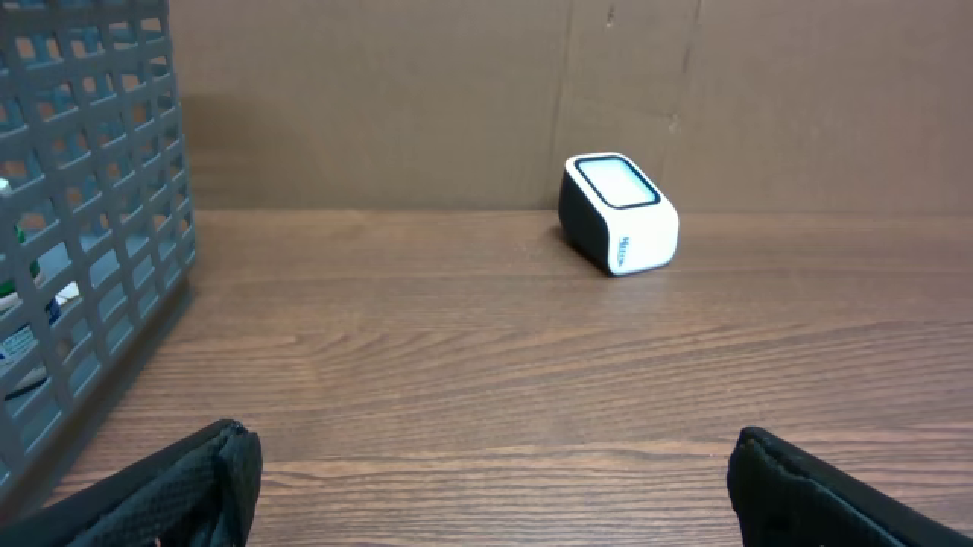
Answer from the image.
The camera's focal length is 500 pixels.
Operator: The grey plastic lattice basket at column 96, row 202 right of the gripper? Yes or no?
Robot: No.
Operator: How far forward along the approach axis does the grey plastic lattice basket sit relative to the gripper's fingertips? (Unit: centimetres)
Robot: About 18.2 cm.
